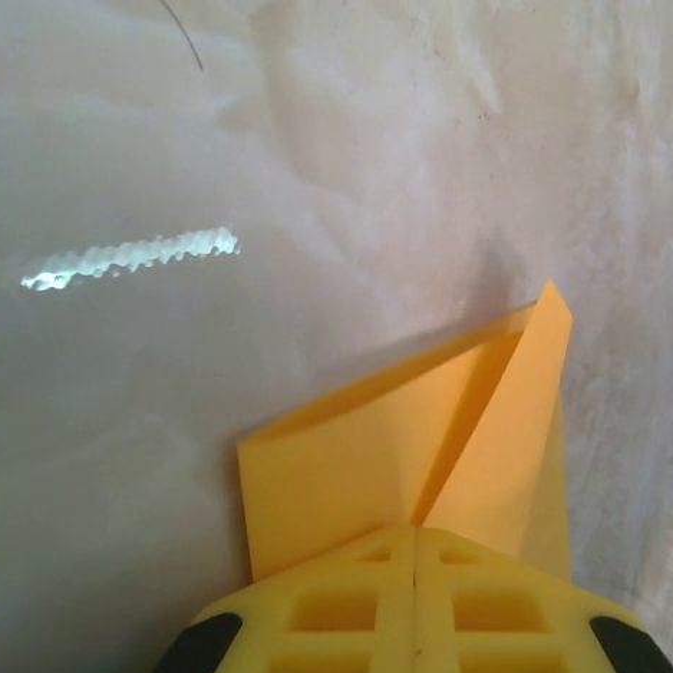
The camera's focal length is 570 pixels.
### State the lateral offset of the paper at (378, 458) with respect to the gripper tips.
left 0.6 centimetres

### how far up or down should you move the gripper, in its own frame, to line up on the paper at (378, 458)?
up 1.7 centimetres

